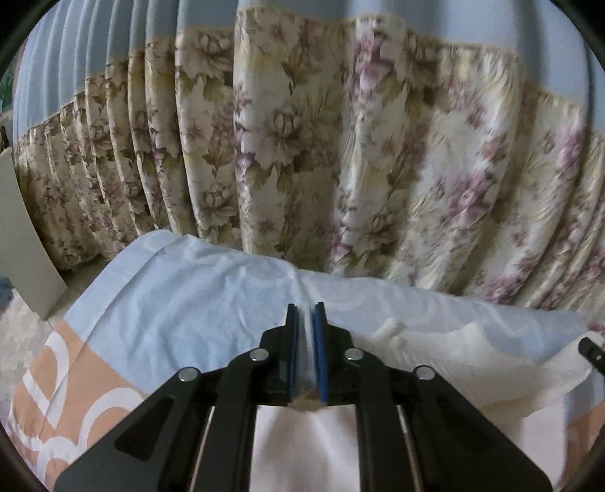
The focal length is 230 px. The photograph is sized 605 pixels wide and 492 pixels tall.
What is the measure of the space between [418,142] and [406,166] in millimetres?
58

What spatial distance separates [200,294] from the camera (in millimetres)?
267

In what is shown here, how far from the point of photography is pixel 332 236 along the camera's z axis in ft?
1.77

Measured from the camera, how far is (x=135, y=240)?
341 mm

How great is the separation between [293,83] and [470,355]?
49.4 centimetres

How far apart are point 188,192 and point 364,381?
1.948 feet

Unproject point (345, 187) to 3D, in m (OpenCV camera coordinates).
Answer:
(0.084, -0.119, 0.443)

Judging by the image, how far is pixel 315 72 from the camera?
0.36 metres

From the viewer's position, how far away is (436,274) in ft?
1.41

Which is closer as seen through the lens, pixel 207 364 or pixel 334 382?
pixel 334 382

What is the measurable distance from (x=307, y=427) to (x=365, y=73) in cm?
45.9

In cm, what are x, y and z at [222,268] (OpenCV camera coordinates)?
(-10.9, 2.8, 30.2)

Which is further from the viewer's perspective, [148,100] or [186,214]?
[186,214]

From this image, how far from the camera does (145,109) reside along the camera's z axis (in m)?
0.38

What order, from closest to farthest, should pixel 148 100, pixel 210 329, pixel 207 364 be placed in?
1. pixel 207 364
2. pixel 210 329
3. pixel 148 100

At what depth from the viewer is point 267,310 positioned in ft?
0.86

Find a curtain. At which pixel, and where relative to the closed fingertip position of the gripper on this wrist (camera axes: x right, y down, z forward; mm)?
[340,151], offset (76, -226, 303)

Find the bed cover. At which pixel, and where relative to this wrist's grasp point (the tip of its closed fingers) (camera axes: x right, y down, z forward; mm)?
[182,303], offset (-148, 33, 123)

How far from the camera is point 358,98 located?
1.052 ft

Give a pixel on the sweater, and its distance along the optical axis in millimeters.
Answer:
(473, 363), 185 millimeters
